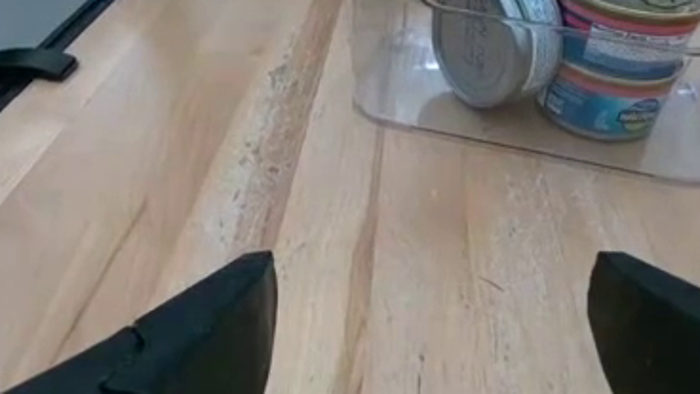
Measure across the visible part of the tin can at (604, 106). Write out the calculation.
Physical size ≈ 4.0 cm
Opposite edges: (601, 140), (608, 79)
Size in pixels = √((608 - 601)² + (140 - 79)²) = 61 px
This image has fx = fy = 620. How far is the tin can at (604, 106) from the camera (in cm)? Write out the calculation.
Depth = focal length · physical size / size in pixels = 620 · 4.0 / 61 = 40.7 cm
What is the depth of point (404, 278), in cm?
30.8
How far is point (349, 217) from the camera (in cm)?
34.3
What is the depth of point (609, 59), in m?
0.363
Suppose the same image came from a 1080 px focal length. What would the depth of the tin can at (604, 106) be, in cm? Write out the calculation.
Depth = focal length · physical size / size in pixels = 1080 · 4.0 / 61 = 70.8 cm
